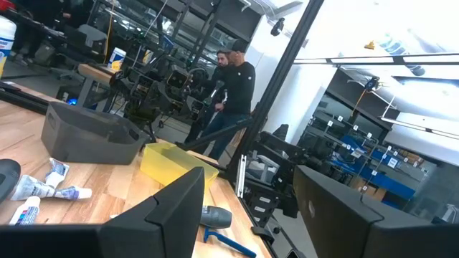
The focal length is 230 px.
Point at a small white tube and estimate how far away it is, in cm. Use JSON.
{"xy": [26, 213], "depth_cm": 29.9}
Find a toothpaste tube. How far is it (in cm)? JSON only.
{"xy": [74, 193], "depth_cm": 37.8}
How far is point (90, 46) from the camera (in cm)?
388.1
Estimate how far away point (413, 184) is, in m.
4.244
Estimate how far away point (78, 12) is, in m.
3.827
